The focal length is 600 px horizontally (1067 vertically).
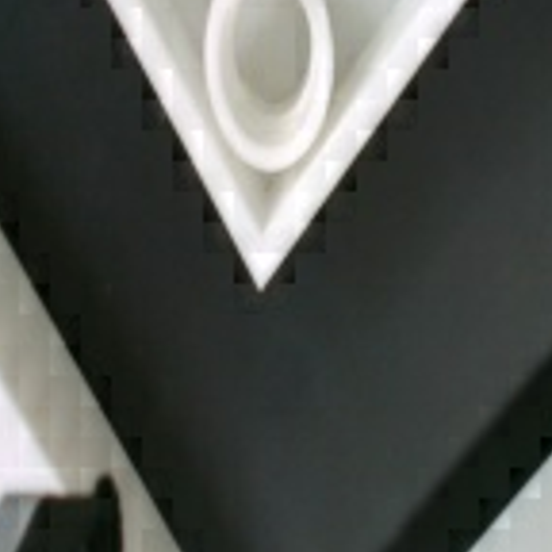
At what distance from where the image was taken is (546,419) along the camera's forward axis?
19.9cm

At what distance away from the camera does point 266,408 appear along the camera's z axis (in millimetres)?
202

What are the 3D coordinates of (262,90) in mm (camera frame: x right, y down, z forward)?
(-4, -32, 182)

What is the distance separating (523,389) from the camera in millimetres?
197

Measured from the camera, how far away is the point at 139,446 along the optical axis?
20.6 cm

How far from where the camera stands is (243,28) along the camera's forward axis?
179mm

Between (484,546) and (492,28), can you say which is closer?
(492,28)

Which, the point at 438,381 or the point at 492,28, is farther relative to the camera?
the point at 438,381

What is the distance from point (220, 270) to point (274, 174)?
2.8 centimetres

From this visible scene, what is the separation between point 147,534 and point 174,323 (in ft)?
0.12

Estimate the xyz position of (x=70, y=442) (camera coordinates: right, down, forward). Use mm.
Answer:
(-59, 27, 183)

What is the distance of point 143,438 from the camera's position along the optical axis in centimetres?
20.6

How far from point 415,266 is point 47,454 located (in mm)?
113

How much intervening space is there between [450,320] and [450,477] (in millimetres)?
32

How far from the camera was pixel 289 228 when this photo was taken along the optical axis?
16.1 cm

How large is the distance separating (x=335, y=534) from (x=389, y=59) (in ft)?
0.33

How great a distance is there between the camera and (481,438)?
20.1 cm

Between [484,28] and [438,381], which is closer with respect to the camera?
[484,28]

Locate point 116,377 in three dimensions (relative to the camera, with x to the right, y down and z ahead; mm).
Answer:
(-51, 18, 202)

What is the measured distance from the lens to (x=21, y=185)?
0.626 ft
